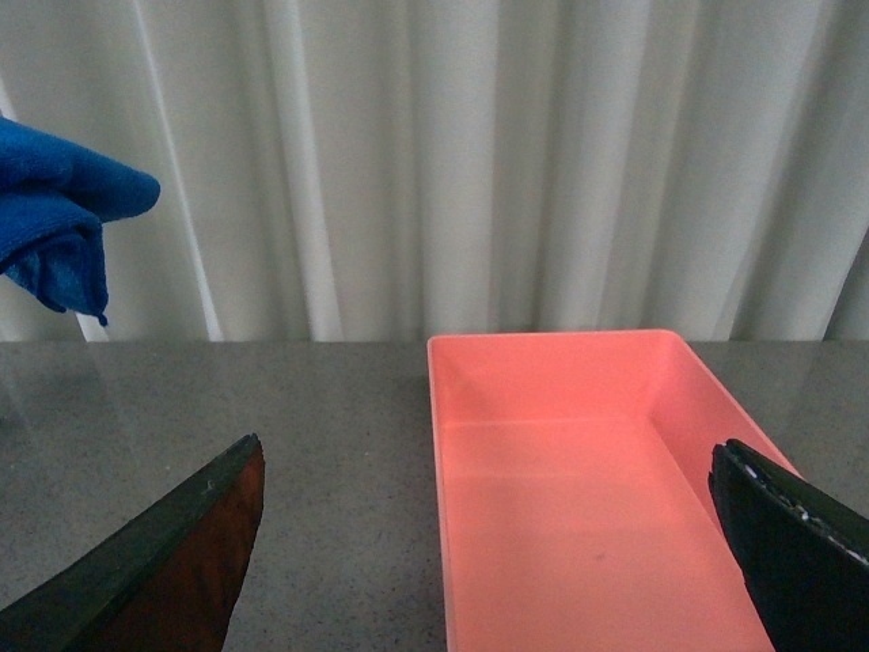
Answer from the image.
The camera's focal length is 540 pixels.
What is the forward (approach-axis) distance from the jaw tips to the blue towel at (52, 245), in centimetres?
Around 17.9cm.
left or right of the gripper, the blue towel at (52, 245)?
Left.
